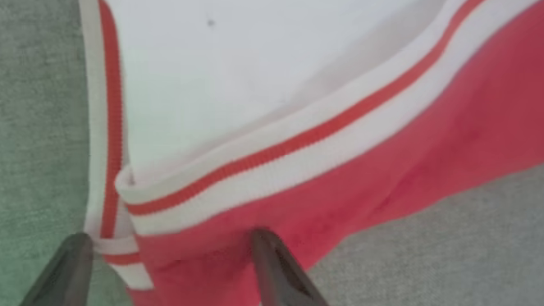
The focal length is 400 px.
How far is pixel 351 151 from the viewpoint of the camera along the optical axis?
0.123 m

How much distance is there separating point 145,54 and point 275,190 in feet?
0.165

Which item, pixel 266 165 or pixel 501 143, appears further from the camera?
pixel 501 143

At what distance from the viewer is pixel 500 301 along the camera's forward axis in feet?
0.568

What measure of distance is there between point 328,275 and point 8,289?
0.099 meters

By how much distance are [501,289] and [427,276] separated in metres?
0.037

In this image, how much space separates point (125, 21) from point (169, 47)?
13mm

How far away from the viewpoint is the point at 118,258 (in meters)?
0.104

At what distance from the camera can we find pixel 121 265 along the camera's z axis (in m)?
0.104

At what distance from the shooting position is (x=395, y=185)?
13.7 centimetres

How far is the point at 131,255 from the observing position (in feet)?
0.343

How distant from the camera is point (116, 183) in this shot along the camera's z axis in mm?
100

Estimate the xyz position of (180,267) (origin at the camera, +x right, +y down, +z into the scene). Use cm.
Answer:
(-2.5, 3.2, 10.9)

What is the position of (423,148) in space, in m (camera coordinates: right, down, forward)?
(0.046, -0.001, 0.139)

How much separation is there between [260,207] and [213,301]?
0.105 feet

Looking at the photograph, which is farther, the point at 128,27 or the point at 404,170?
the point at 404,170

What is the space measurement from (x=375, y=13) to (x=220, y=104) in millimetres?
52

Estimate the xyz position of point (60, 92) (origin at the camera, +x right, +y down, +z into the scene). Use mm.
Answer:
(-55, -16, 98)

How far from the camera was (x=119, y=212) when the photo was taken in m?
0.103

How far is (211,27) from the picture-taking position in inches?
4.13
